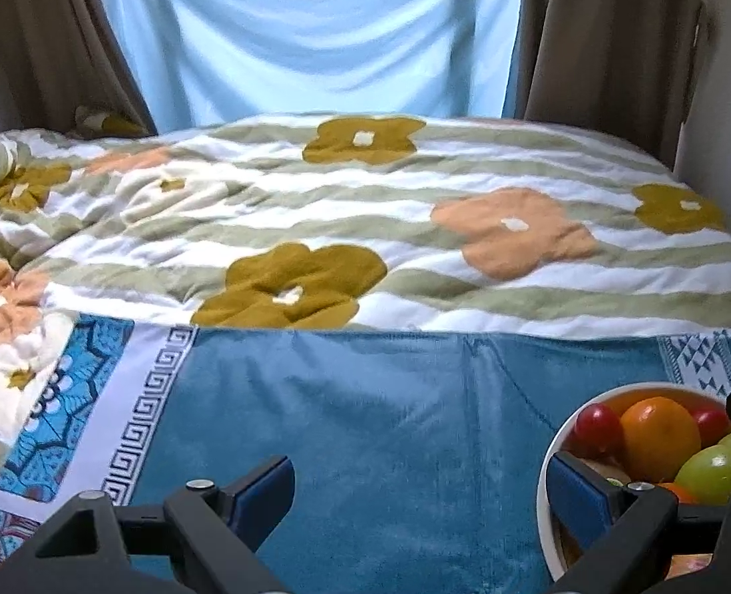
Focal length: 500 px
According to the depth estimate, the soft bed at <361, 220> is 87 cm from the camera.
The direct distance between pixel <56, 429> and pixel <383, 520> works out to 27 cm.
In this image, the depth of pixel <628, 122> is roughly 129 cm.
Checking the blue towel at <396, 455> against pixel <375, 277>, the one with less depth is the blue towel at <396, 455>.
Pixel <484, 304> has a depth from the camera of 72 cm.
